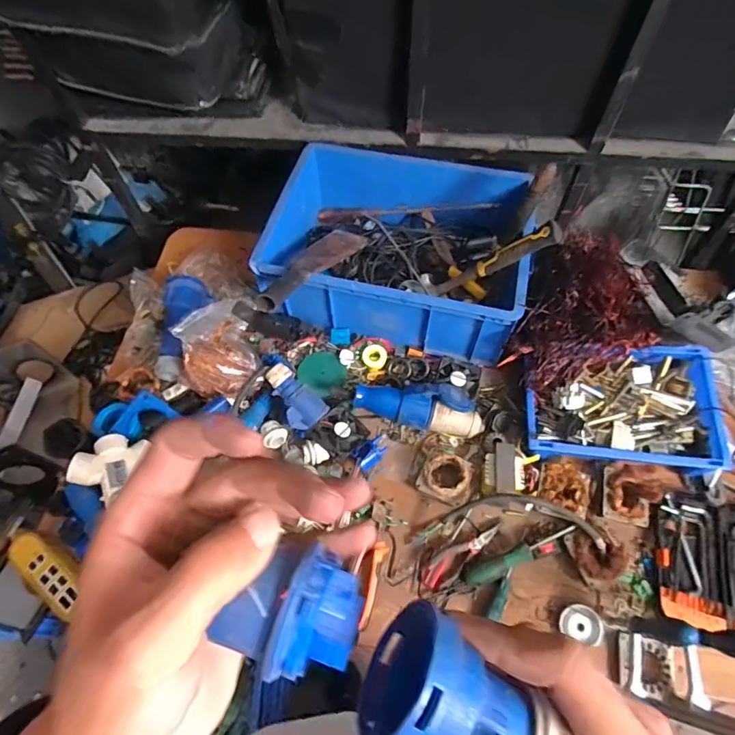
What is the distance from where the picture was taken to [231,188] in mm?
1757

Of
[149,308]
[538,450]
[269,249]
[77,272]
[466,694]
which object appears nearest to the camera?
[466,694]

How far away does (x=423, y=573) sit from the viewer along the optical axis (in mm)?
754

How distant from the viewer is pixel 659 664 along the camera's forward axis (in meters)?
0.699

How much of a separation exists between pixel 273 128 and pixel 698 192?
1.161m

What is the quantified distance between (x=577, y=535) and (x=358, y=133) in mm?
891

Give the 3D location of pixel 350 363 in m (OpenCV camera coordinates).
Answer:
(-0.033, -0.007, 0.917)

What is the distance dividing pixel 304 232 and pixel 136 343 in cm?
42.6

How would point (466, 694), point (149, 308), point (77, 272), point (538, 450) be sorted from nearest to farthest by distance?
point (466, 694), point (538, 450), point (149, 308), point (77, 272)

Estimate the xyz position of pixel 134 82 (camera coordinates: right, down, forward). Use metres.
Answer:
(-0.433, -0.528, 0.871)

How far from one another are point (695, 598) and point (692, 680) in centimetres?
12.4

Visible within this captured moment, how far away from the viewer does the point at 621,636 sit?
2.316ft

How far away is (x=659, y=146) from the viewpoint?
95.3cm

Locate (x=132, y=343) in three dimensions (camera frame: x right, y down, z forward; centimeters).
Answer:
(-48.3, -4.8, 96.2)

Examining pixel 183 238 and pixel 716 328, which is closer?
pixel 716 328

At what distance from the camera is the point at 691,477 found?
80.8cm

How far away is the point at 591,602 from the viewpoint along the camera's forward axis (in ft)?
2.431

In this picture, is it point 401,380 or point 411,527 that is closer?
point 411,527

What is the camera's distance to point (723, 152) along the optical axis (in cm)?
94.8

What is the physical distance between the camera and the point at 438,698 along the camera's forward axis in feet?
0.489

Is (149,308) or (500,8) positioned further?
(149,308)

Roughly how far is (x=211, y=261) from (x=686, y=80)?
3.296 ft

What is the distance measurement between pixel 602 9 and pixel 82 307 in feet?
4.501
